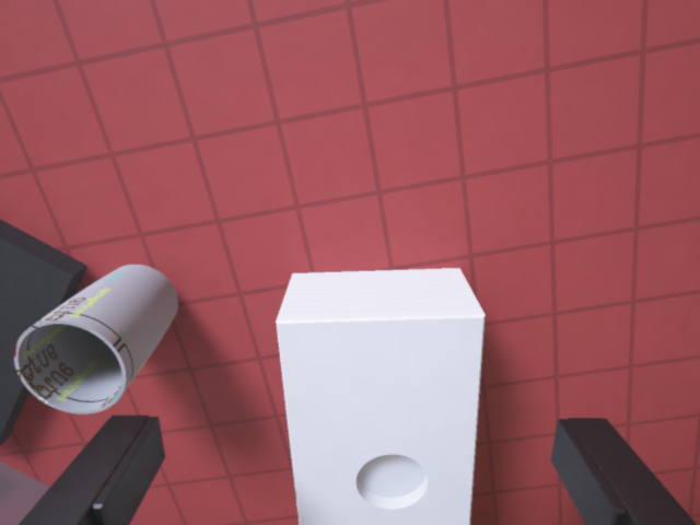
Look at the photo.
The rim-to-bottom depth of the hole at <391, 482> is 0.005m.
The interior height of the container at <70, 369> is 0.042m.
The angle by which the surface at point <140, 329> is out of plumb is 1 deg.
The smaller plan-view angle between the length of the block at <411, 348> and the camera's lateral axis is 88 deg.
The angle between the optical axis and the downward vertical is 21 deg.
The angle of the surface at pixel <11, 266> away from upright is 90 deg.
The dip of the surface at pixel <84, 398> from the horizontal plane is 90 deg.
